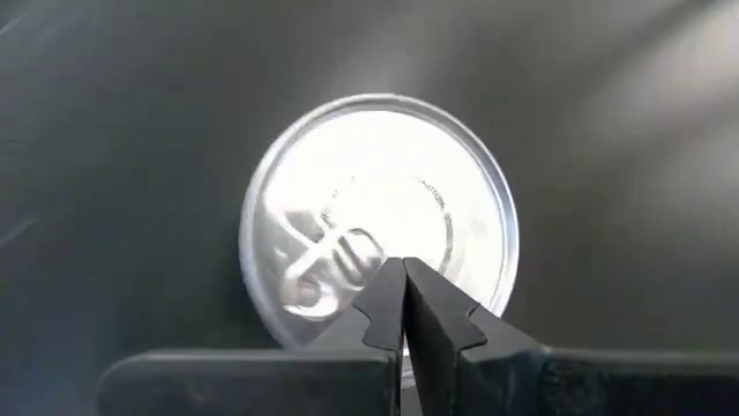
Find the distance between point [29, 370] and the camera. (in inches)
around 4.3 inches

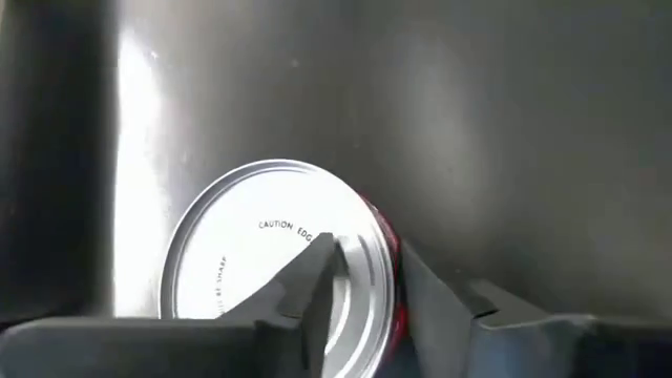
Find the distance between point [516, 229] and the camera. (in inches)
around 4.5 inches

